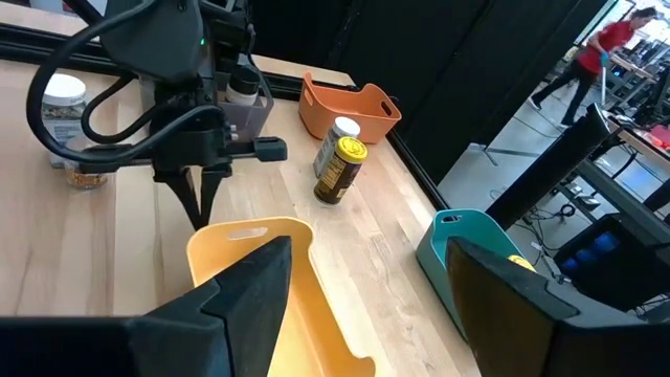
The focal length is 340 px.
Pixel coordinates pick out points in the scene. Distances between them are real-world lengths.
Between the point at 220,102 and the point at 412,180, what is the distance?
410mm

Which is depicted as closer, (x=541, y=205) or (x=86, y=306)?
(x=86, y=306)

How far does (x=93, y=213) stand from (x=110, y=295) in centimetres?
11.0

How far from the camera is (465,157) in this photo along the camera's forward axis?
293.7cm

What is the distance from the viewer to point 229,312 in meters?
0.06

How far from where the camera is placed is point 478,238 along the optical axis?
0.58 m

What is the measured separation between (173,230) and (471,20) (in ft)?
4.97

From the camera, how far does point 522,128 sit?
155.26 inches

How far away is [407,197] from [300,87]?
1.157 feet

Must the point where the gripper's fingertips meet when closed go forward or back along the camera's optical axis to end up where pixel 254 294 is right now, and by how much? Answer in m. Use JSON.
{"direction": "back", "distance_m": 0.038}

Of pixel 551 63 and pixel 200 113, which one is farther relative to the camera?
pixel 551 63

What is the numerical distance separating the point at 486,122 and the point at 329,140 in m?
1.75

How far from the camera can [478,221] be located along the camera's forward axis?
57.5 centimetres

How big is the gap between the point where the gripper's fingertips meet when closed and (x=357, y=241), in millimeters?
423

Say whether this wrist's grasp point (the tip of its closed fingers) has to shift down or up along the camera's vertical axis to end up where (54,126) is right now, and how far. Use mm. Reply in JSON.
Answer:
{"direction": "up", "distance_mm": 90}

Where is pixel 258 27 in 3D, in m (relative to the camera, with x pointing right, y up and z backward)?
(-0.339, 0.694, -1.438)

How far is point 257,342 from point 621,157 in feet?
11.99

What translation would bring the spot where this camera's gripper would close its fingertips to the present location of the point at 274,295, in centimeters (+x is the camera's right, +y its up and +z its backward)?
(-2.6, -0.8, 2.4)

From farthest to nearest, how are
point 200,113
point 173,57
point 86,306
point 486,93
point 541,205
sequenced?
point 541,205, point 486,93, point 86,306, point 200,113, point 173,57

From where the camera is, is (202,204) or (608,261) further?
(608,261)

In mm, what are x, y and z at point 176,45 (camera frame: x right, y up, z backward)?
(-110, 99, -230)

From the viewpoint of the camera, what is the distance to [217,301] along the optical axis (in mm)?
64

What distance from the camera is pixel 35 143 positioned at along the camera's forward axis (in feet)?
1.39

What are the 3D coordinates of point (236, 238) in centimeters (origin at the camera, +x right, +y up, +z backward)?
(-11.3, -5.3, -37.6)

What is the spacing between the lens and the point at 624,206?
6.924 feet

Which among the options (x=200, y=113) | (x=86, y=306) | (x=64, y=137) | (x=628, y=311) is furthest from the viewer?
(x=628, y=311)

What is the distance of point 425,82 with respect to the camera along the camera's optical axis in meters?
1.63
